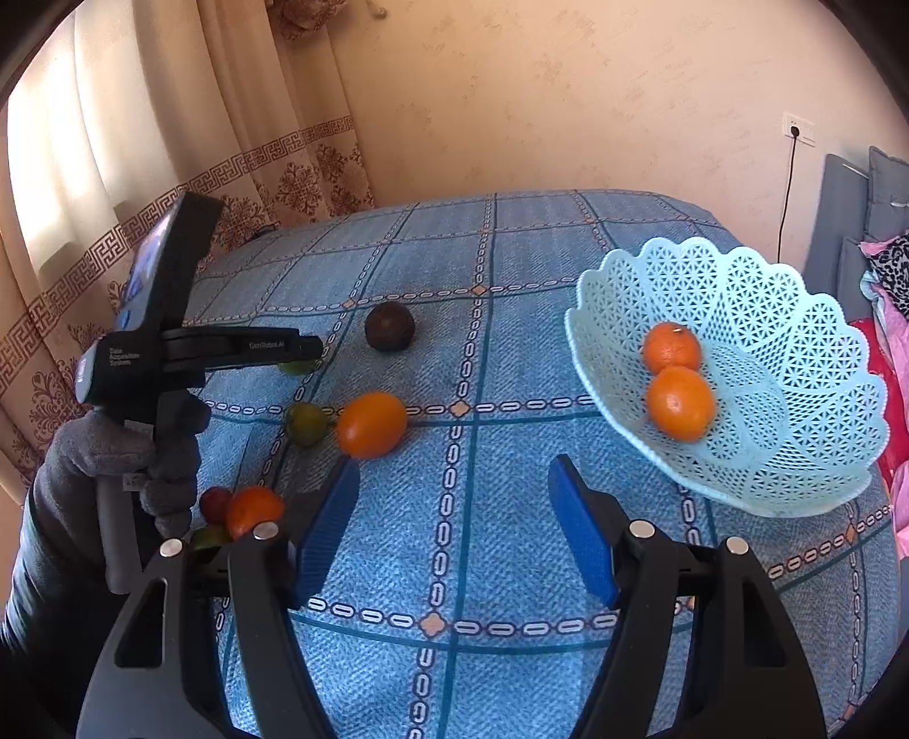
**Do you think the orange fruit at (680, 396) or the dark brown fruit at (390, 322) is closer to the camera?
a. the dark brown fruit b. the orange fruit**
b

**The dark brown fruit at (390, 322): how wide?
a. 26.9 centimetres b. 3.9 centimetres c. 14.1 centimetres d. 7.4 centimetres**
b

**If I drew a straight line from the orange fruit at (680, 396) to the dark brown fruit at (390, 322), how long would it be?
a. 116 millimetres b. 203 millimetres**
b

